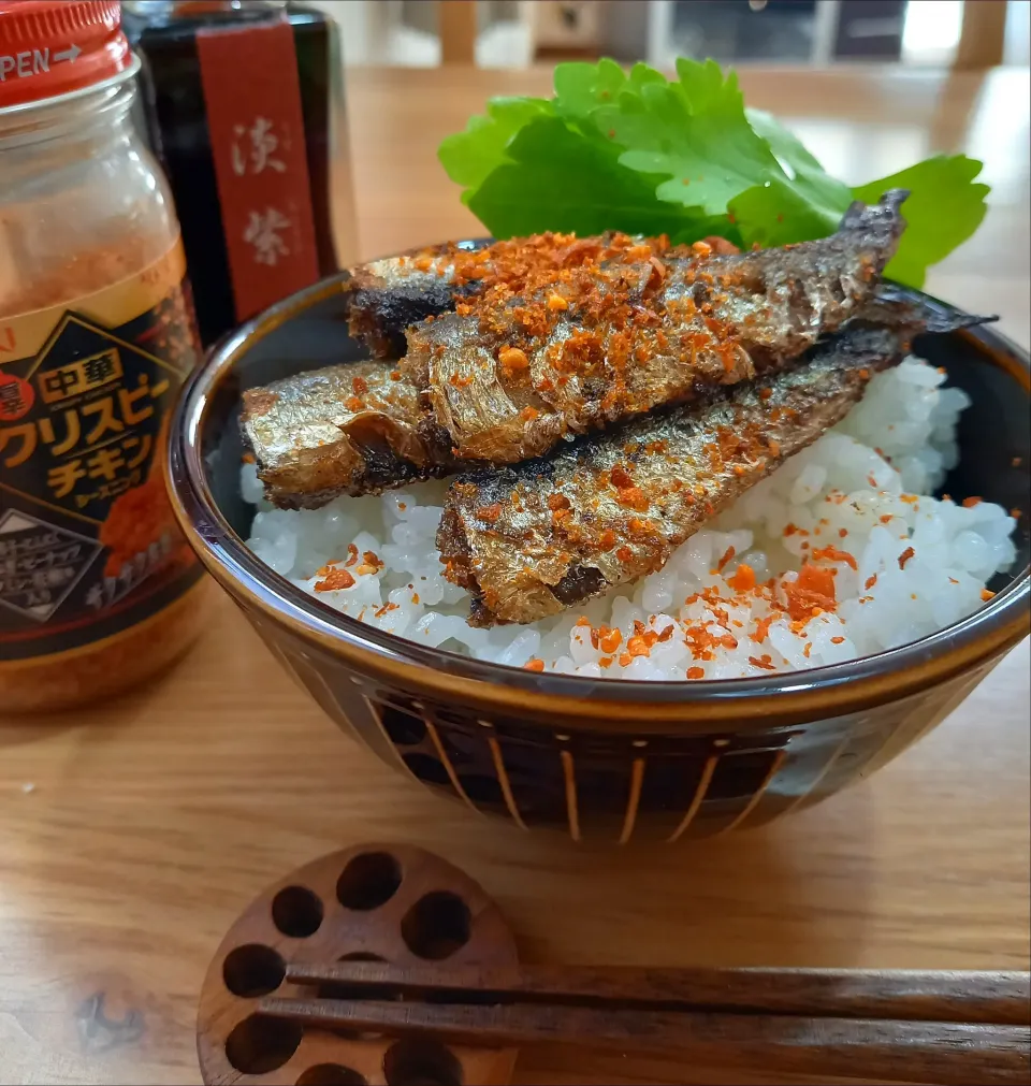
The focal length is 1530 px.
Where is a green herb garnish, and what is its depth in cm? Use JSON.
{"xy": [682, 168], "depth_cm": 25.7}
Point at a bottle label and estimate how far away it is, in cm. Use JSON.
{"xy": [260, 160], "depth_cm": 29.0}
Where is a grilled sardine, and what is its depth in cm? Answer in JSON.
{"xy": [550, 350], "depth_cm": 21.2}
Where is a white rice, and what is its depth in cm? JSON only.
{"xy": [687, 592], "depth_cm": 21.6}
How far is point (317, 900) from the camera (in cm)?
21.6
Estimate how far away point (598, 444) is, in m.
0.21
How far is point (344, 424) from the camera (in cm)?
21.0
